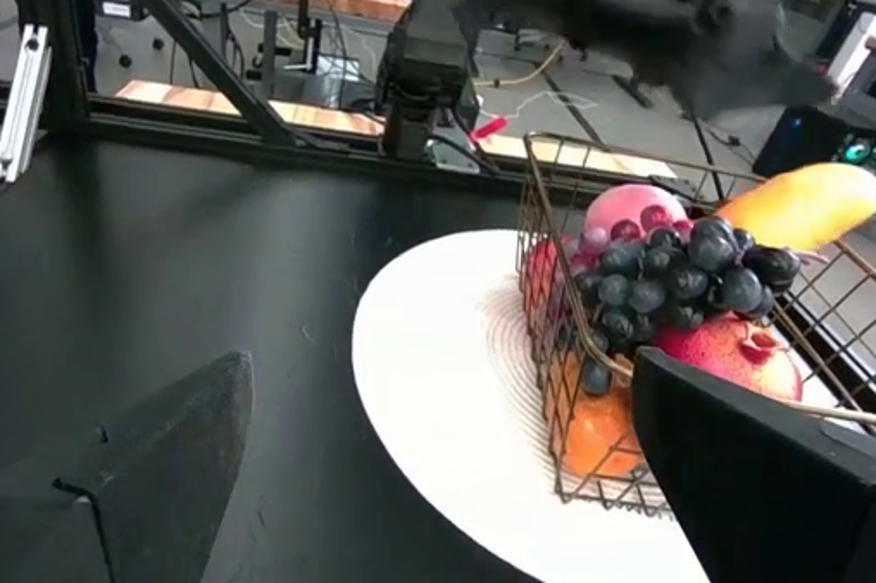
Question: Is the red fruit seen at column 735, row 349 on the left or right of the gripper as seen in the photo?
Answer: For the red fruit seen at column 735, row 349, it's right.

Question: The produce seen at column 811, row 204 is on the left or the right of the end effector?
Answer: I'd say right.

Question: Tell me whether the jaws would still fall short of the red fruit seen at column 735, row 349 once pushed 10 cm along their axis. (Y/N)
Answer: Y

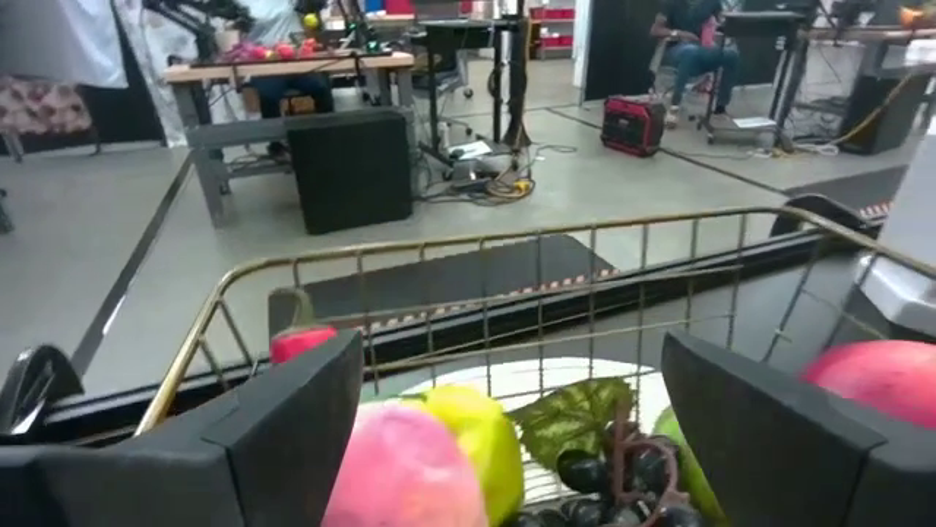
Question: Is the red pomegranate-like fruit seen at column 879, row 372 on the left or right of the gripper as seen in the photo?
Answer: For the red pomegranate-like fruit seen at column 879, row 372, it's right.

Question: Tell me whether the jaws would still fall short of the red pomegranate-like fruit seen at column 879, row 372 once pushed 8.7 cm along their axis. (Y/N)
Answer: N

